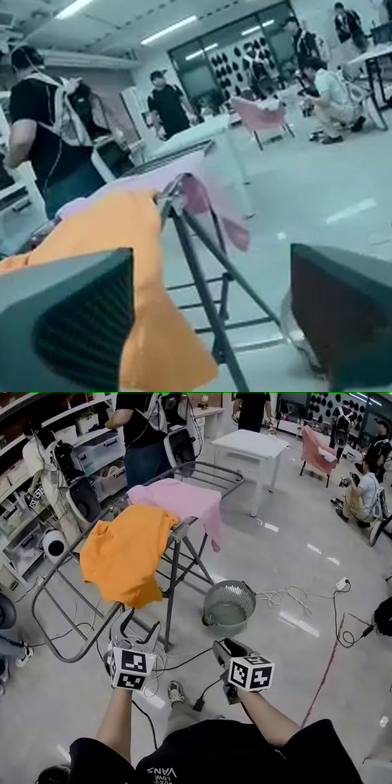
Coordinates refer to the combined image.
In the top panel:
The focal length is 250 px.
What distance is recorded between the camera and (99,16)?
3.144 meters

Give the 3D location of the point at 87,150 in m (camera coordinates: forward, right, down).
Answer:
(1.294, -0.588, -0.225)

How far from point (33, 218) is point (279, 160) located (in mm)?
2597

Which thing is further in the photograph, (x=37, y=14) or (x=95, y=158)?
(x=37, y=14)

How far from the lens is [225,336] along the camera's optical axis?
21.28 inches

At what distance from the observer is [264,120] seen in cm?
328.9

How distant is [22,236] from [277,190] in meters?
2.231

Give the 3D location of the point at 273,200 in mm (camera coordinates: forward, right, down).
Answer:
(2142, 663, 52)

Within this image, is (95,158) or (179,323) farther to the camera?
(95,158)

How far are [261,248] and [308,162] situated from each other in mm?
1263

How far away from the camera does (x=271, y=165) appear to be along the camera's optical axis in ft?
9.261

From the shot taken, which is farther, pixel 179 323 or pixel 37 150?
pixel 37 150

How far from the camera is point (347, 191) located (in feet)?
5.578

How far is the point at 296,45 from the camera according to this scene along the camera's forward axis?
291.3cm

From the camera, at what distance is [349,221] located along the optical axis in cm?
144.6

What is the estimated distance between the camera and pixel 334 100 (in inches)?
91.01

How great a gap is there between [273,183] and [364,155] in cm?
90.9
